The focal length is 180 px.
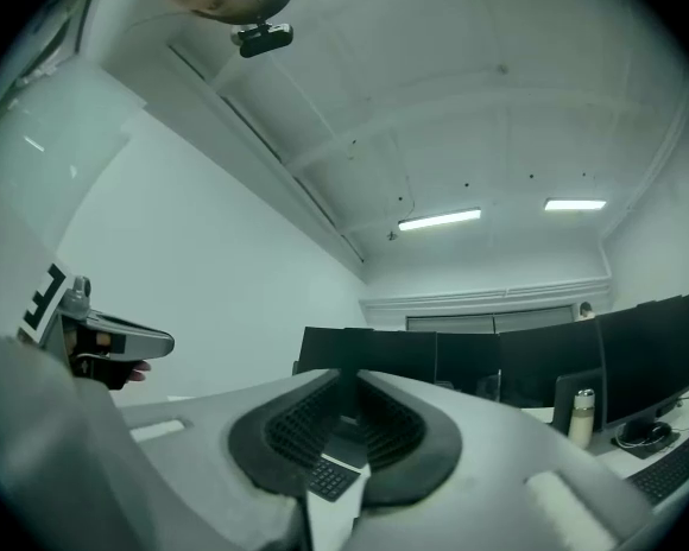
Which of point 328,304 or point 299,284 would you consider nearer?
point 299,284

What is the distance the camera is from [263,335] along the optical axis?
5.487ft

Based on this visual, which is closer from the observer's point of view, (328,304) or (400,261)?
(328,304)

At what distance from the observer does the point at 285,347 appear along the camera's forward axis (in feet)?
6.233

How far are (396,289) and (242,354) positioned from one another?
10.313 feet

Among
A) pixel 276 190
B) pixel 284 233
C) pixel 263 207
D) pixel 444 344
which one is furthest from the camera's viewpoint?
pixel 276 190

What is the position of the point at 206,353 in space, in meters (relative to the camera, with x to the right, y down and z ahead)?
(-1.106, 0.609, 1.155)

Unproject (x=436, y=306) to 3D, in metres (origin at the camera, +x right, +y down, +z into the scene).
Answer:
(1.835, 0.621, 3.303)

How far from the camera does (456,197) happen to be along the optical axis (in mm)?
2614

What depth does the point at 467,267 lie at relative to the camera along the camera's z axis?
315.6cm

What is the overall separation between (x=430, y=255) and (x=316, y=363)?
3.683 m

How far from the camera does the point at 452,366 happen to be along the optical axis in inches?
30.61

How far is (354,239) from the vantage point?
4.025 meters

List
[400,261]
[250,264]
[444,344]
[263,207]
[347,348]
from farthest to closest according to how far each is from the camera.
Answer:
[400,261], [263,207], [250,264], [444,344], [347,348]

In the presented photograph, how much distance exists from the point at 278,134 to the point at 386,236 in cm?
274.7

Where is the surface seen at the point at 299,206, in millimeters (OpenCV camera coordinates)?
(-719, -1124, 2764)

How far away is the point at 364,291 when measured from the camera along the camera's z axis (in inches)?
159.51

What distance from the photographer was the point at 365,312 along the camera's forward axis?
157.51 inches

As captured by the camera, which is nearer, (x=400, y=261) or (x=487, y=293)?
(x=487, y=293)

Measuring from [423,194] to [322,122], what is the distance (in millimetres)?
1890

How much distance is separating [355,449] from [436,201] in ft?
11.041

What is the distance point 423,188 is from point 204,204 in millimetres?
2931

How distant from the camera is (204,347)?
1160 mm
